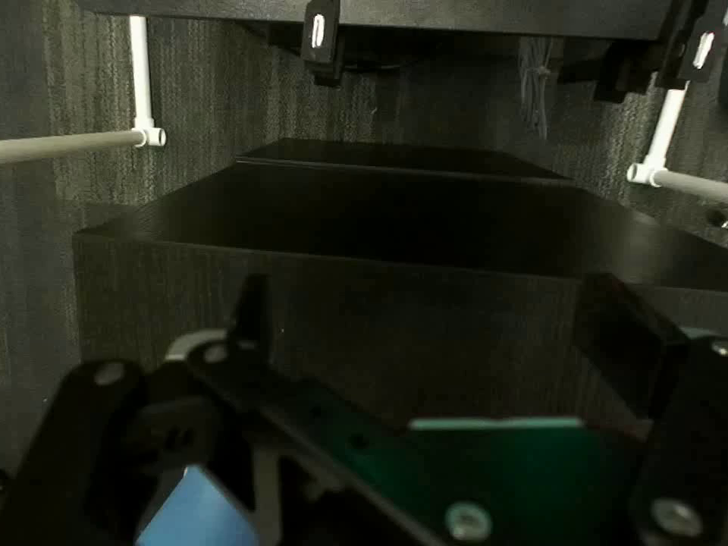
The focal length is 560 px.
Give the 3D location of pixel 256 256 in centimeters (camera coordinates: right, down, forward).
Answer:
(-6.4, -1.0, 32.8)

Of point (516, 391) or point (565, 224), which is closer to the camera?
point (516, 391)

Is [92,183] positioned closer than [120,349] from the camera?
No

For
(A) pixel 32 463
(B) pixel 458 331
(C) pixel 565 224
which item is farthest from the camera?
(C) pixel 565 224

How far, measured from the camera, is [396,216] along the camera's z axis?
1.523 ft

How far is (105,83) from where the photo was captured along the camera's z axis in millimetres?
1127

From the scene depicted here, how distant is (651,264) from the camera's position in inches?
15.18

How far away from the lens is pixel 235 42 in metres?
1.12

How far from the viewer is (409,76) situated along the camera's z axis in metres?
1.12

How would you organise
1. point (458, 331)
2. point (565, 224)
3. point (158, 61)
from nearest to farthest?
point (458, 331) → point (565, 224) → point (158, 61)

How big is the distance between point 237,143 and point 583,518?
3.822ft

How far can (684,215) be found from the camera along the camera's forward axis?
1170 millimetres

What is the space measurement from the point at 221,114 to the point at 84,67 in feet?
0.97

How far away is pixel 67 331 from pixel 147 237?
3.698 ft

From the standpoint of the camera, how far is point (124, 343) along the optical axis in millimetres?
345

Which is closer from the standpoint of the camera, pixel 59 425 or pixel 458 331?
pixel 59 425

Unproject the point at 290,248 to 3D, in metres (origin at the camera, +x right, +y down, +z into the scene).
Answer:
(-0.045, -0.015, 0.340)

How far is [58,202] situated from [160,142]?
0.29 meters

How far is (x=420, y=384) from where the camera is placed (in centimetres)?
35.0

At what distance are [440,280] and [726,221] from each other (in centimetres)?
108.3

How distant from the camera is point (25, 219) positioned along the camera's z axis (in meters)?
1.22

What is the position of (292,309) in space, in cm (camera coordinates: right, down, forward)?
(-4.4, 2.3, 33.9)

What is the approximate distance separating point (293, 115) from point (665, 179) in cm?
74.7
